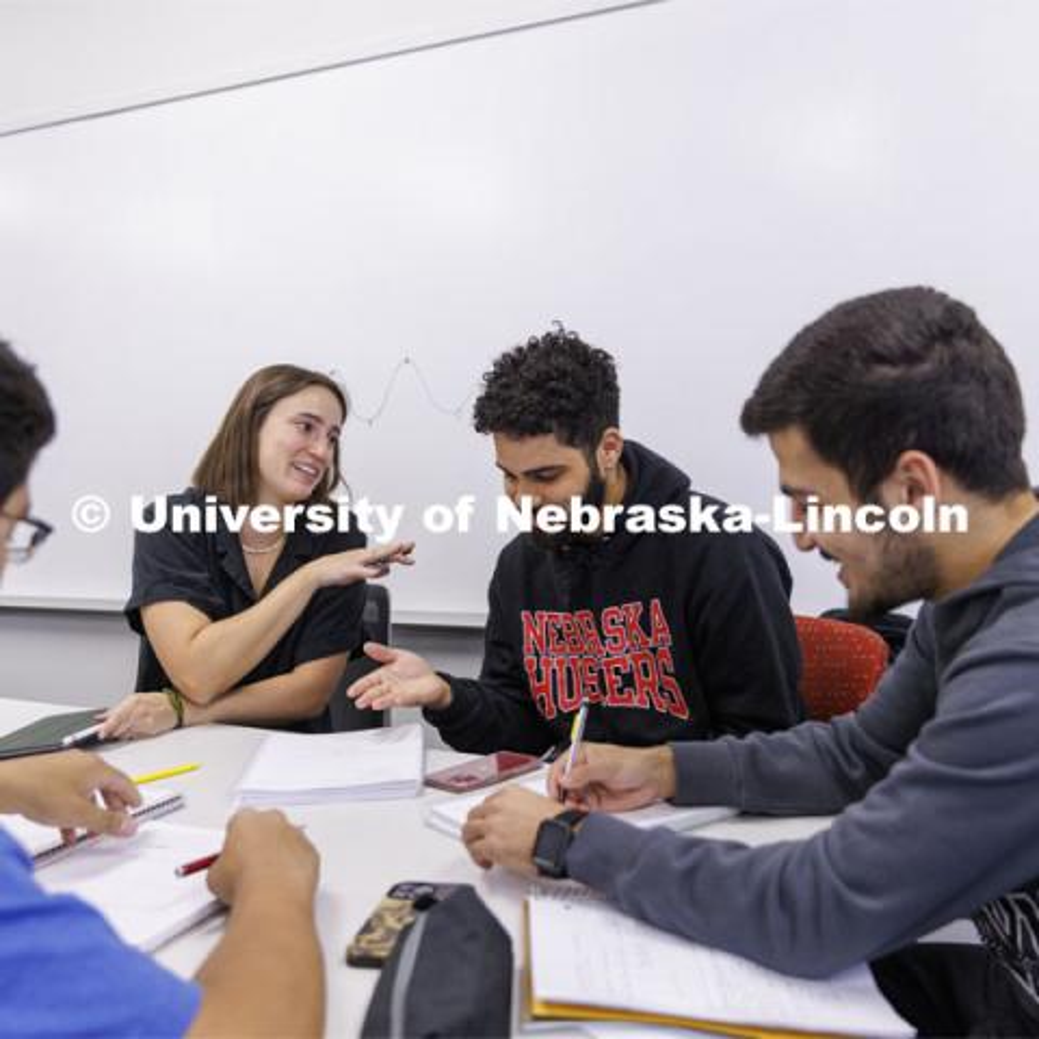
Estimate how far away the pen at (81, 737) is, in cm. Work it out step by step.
Opposite edges: (62, 745), (99, 731)
Actual span parallel to the image plane: about 6.1 cm
Apparent span = sqrt((99 - 62)^2 + (745 - 731)^2) = 40 px
Focal length: about 800 px
Distance = focal length * actual span / apparent span = 800 * 6.1 / 40 = 122.0 cm
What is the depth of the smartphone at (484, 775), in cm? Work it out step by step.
Opposite edges: (426, 787), (537, 756)
Actual span parallel to the image plane: about 15.8 cm
Apparent span = sqrt((537 - 426)^2 + (787 - 756)^2) = 115 px
Distance = focal length * actual span / apparent span = 800 * 15.8 / 115 = 109.9 cm
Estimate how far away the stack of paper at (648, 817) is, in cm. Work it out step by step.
Opposite edges: (427, 815), (729, 809)
Actual span parallel to the image plane: about 34.9 cm
Apparent span = sqrt((729 - 427)^2 + (815 - 809)^2) = 302 px
Distance = focal length * actual span / apparent span = 800 * 34.9 / 302 = 92.5 cm
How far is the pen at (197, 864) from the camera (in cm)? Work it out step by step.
Opposite edges: (175, 872), (218, 858)
Actual span parallel to the image plane: about 4.5 cm
Apparent span = sqrt((218 - 175)^2 + (872 - 858)^2) = 45 px
Distance = focal length * actual span / apparent span = 800 * 4.5 / 45 = 80.0 cm
